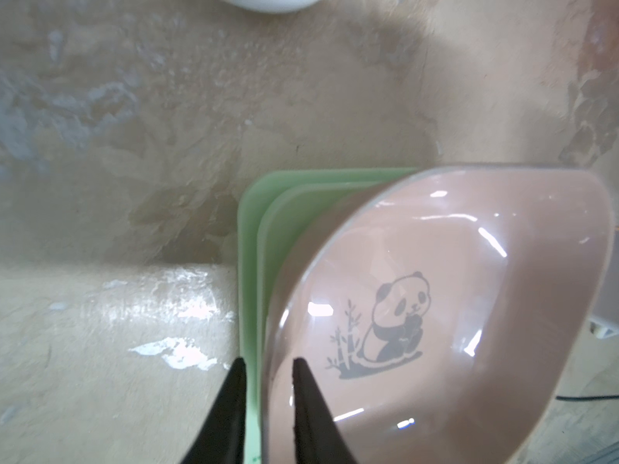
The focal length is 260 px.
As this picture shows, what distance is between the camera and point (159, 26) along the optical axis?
87 mm

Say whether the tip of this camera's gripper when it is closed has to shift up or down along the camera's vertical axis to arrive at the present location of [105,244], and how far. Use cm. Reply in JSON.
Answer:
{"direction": "up", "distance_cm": 4.3}

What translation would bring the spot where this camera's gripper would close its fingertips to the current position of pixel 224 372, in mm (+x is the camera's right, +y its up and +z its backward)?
(-34, -24, -44)

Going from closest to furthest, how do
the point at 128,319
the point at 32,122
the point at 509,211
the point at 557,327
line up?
the point at 32,122 → the point at 128,319 → the point at 509,211 → the point at 557,327

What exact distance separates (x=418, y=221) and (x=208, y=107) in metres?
0.109

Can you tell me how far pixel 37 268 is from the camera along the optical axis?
89 mm

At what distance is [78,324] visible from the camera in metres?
0.100

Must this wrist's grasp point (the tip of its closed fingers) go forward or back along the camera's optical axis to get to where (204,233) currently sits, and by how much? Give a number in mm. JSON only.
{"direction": "forward", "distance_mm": 19}

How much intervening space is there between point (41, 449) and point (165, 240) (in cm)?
11.0

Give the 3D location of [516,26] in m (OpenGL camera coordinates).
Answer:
(0.118, 0.112, -0.166)

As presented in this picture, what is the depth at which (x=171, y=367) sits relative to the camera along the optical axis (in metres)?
0.125

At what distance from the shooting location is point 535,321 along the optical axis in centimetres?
17.9

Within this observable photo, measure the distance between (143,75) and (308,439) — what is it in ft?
0.400

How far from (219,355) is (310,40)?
0.495 ft

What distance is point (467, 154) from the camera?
176 mm

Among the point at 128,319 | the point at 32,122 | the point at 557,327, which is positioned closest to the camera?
the point at 32,122

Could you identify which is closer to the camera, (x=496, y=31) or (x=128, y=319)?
(x=128, y=319)

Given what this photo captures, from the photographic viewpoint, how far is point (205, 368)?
0.437 ft

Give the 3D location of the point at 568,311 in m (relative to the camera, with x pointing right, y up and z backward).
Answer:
(0.148, -0.042, -0.175)

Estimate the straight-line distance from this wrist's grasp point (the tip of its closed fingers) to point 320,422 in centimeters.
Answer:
3.2

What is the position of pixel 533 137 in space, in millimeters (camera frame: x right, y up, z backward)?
(151, 61, -200)

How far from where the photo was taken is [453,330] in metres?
0.175

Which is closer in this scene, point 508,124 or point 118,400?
point 118,400

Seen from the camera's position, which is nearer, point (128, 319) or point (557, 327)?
point (128, 319)

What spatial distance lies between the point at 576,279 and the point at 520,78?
0.380 feet

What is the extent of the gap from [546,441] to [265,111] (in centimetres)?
49.9

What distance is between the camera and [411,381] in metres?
0.171
